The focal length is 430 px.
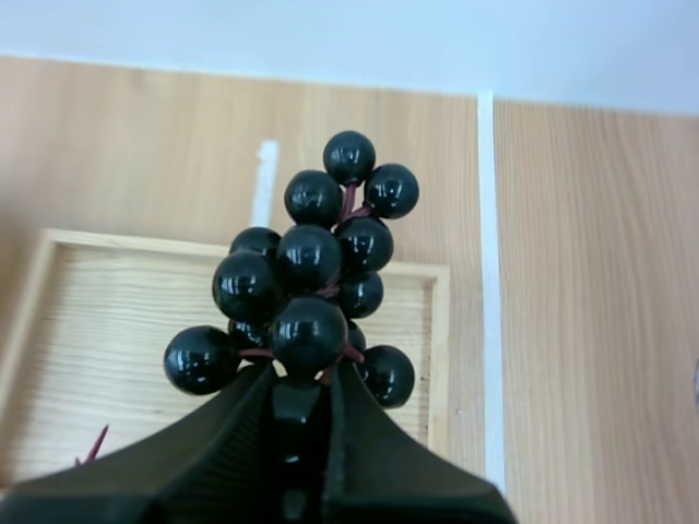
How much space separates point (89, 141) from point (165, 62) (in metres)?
0.084

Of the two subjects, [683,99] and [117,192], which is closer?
[117,192]

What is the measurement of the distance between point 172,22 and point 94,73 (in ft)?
0.292

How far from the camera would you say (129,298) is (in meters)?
0.274

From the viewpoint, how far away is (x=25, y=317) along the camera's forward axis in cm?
25.4

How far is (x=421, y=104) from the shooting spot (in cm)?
33.2

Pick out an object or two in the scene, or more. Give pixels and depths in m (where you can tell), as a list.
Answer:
- tray (97, 316): 0.270 m
- grapes (305, 286)

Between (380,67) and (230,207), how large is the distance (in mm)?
154

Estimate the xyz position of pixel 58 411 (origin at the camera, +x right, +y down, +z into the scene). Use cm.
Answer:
(-17.8, 8.8, 25.4)

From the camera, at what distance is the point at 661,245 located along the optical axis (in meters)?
0.305

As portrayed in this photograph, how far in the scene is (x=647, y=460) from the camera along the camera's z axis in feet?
0.867

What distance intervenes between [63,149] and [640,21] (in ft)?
1.323

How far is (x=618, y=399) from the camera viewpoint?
27.4 cm

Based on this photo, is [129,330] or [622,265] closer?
[129,330]

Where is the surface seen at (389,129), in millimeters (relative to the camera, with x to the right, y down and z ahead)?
(28, -104, 325)

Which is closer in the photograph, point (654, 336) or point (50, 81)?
point (654, 336)

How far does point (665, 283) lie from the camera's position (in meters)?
0.297

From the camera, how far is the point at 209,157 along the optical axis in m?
0.313
